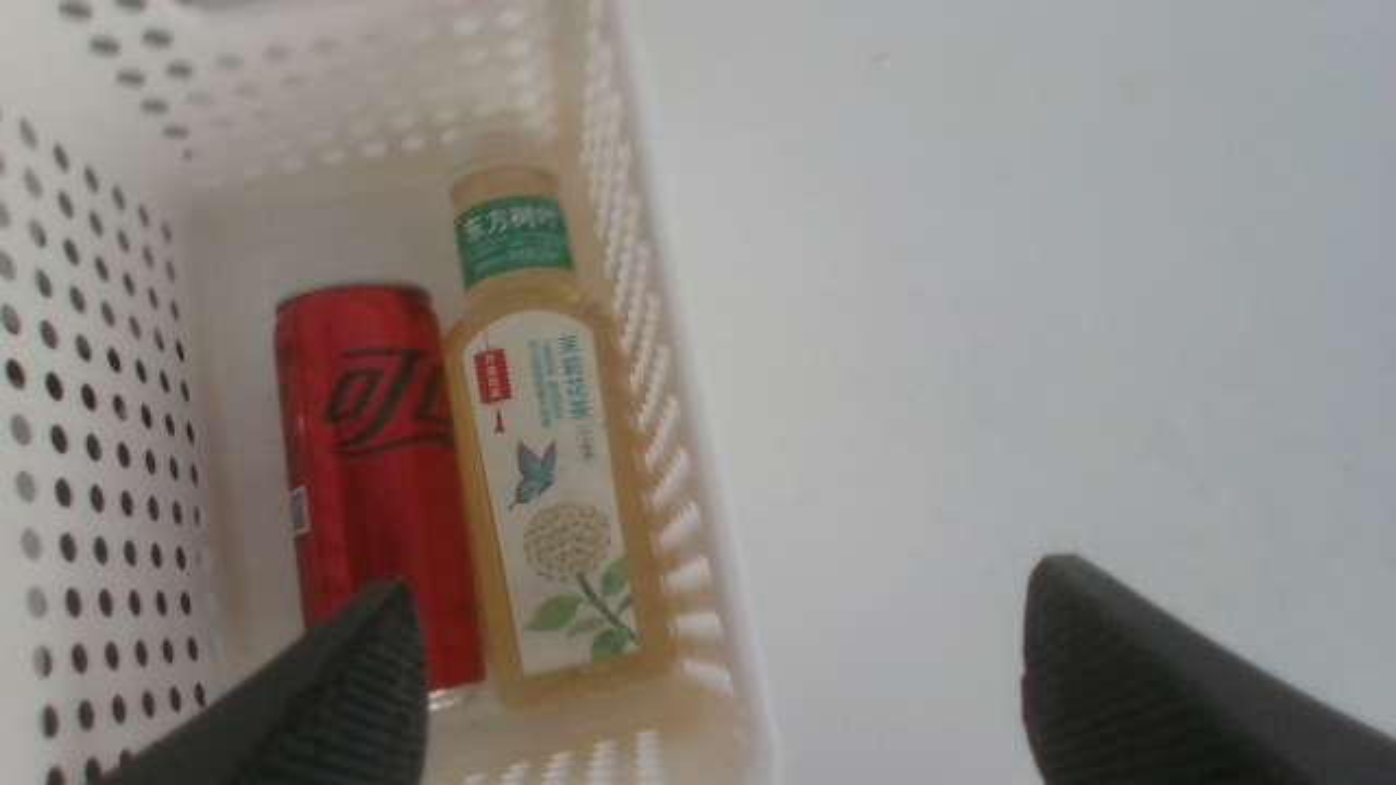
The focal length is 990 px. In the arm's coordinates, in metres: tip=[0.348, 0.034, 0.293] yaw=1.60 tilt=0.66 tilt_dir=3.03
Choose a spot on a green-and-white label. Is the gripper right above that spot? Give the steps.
Green-and-white label: pixel (546, 456)
Spot straight below the gripper: (656, 673)
Offset right in the image ≈ -0.034 m
Offset up in the image ≈ 0.066 m
Image right, in the arm's axes = (cos(yaw), sin(yaw)) = (cos(1.60), sin(1.60)) = (-0.029, 1.000)
Image up, in the arm's axes = (-sin(yaw), cos(yaw)) = (-1.000, -0.029)
Move = offset right × image right + offset up × image up = -0.034 × (-0.029, 1.000) + 0.066 × (-1.000, -0.029) = (-0.065, -0.036) m
New position = tip + move = (0.348, 0.034) + (-0.065, -0.036) = (0.283, -0.002) m
Distance to move = √((-0.065)² + (-0.036)²) = 0.074 m
Lined up (within 0.02 m)? 0.074 ≥ 0.02, so no
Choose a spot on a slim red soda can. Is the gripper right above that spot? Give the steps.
Slim red soda can: pixel (374, 491)
Spot straight below the gripper: (656, 673)
Offset right in the image ≈ -0.086 m
Offset up in the image ≈ 0.057 m
Image right, in the arm's axes = (cos(yaw), sin(yaw)) = (cos(1.60), sin(1.60)) = (-0.029, 1.000)
Image up, in the arm's axes = (-sin(yaw), cos(yaw)) = (-1.000, -0.029)
Move = offset right × image right + offset up × image up = -0.086 × (-0.029, 1.000) + 0.057 × (-1.000, -0.029) = (-0.055, -0.088) m
New position = tip + move = (0.348, 0.034) + (-0.055, -0.088) = (0.293, -0.054) m
Distance to move = √((-0.055)² + (-0.088)²) = 0.104 m
Lined up (within 0.02 m)? 0.104 ≥ 0.02, so no
